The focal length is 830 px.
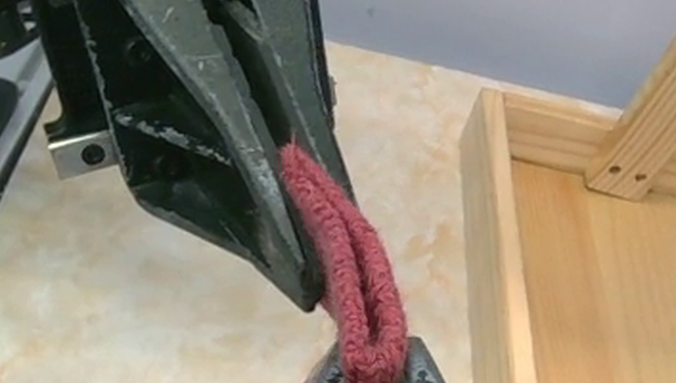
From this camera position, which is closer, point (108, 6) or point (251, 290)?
point (108, 6)

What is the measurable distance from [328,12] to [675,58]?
0.312 meters

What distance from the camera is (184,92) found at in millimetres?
194

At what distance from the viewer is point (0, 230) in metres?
0.475

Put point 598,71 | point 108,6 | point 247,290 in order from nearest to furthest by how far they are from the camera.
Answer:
point 108,6
point 247,290
point 598,71

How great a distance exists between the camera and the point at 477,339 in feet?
1.559

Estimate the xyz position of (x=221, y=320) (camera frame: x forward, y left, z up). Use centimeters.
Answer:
(46.3, 6.4, -7.2)

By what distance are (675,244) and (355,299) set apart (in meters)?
0.506

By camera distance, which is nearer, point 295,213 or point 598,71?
point 295,213

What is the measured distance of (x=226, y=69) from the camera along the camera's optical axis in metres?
0.171

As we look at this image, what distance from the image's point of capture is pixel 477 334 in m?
0.478

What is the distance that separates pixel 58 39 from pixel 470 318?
35.0 centimetres

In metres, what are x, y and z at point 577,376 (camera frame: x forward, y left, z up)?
(0.479, -0.143, -0.110)

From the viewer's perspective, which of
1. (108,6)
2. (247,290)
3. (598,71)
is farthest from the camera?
(598,71)

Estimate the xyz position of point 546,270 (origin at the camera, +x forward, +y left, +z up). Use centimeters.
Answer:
(53.7, -13.9, -5.3)

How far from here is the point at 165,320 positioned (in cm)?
45.6

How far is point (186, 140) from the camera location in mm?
196

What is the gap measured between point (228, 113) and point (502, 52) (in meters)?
0.606

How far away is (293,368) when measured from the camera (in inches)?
17.66

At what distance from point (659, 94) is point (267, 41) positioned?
43.1cm

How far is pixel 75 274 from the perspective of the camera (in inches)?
18.28

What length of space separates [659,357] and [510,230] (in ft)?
0.425
